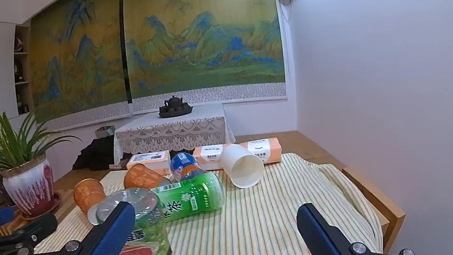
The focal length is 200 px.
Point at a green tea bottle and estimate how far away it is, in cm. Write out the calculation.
Location: (198, 194)
Edges: (183, 180), (193, 214)
Apparent size = sqrt((193 - 183)^2 + (214 - 180)^2) = 35 px
Real size: about 6.0 cm
Distance = focal length * real size / apparent size = 200 * 6.0 / 35 = 34.3 cm
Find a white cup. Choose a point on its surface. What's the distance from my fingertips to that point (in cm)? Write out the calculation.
Where the fingertips would meet: at (216, 201), depth: about 12.9 cm
White cup: at (243, 166), depth: about 40.7 cm
Ahead = object depth - fingertip depth = 40.7 - 12.9 = 27.8 cm
Right of the fingertips: about 5.8 cm
Down from the fingertips: about 0.7 cm
Total distance = sqrt(ahead^2 + right^2 + down^2) = sqrt(27.8^2 + 5.8^2 + 0.7^2) = 28.4 cm
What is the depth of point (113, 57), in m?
1.668
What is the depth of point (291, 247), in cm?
24.1
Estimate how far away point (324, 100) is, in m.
1.259
